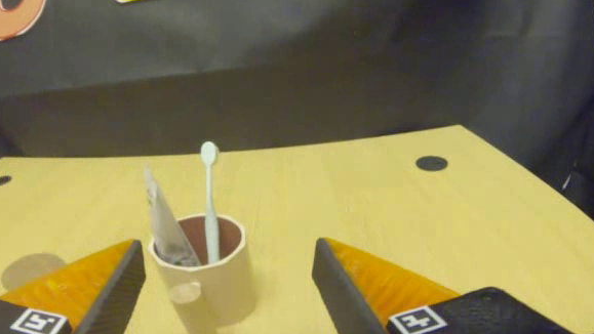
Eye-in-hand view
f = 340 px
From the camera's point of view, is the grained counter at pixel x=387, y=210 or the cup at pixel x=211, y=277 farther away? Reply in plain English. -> It's the grained counter.
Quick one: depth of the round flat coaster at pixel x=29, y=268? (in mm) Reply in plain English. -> It's roughly 288 millimeters from the lens.
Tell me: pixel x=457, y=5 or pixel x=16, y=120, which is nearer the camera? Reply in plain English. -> The nearer one is pixel x=457, y=5.
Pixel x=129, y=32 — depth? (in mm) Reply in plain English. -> Estimated at 500 millimeters.
